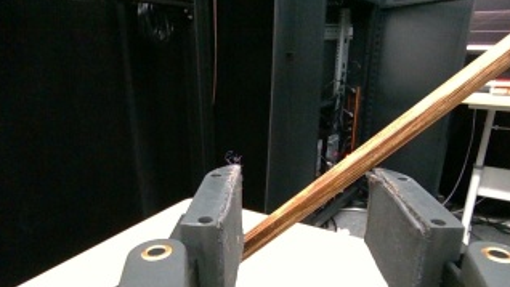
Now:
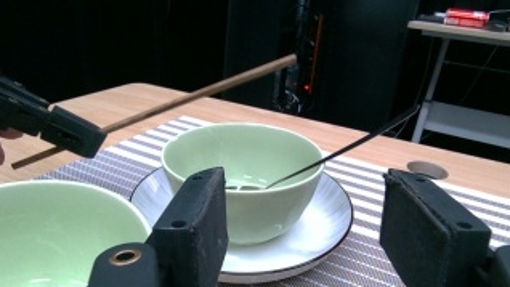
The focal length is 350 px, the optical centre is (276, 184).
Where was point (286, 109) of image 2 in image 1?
hidden
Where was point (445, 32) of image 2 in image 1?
[490, 105]
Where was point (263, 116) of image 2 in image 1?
[326, 239]
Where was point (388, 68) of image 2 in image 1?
[434, 138]
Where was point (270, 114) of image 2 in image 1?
[332, 236]
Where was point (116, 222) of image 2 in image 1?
out of view
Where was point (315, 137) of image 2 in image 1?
hidden
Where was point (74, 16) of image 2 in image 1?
[129, 114]
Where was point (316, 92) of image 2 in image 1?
hidden
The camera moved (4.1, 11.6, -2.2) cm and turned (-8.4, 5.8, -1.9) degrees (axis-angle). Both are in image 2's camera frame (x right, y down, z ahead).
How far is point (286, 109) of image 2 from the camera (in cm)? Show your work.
Same point in image 1: hidden, so can't triangulate
Depth: about 187.4 cm
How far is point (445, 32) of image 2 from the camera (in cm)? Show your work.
Same point in image 1: (490, 105)
Lens distortion: small
With the camera's turn undone = (490, 105) rotated by (8.4, -5.8, 1.9) degrees = (455, 62)
Parallax in y = 62 - 32 = 30 px
Pixels from centre = 62 - 184 = -122 px
Depth = (focal length * move down - pixels from centre * move ahead) / parallax = (350 * 11.6 - (-122) * (-2.2)) / 30 = (4060 - 268.4) / 30 = 3791.6 / 30 = 126.4 cm
